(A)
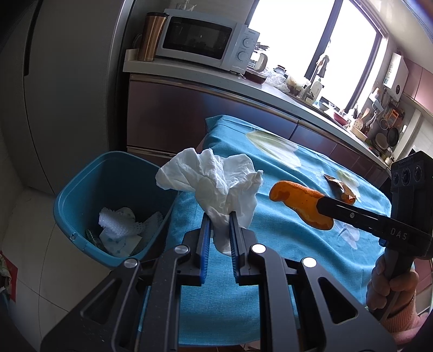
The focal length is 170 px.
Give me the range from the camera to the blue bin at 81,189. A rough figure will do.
23 centimetres
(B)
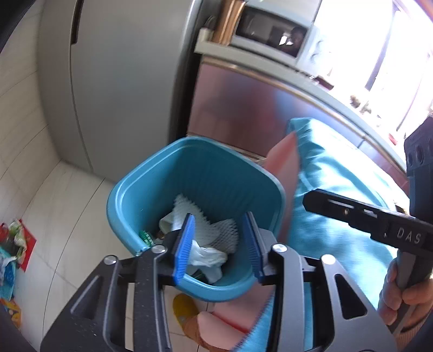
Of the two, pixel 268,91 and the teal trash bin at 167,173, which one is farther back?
Pixel 268,91
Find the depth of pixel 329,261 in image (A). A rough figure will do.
19 centimetres
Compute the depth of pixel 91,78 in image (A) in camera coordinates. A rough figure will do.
35 centimetres
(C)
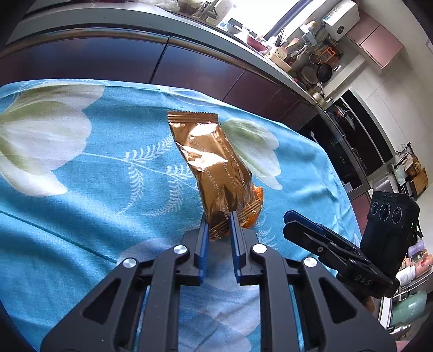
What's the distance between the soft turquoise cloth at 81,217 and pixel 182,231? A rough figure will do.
8 centimetres
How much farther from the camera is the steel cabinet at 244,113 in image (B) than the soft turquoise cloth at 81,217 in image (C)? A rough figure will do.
48 centimetres
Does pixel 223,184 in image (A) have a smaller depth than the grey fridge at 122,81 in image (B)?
Yep
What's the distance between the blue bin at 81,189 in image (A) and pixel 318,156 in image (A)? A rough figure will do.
62 centimetres
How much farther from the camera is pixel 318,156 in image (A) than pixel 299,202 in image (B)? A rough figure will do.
27 centimetres
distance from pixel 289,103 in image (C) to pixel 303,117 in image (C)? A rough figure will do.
41 centimetres
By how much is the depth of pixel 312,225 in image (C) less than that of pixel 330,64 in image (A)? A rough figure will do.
85 centimetres
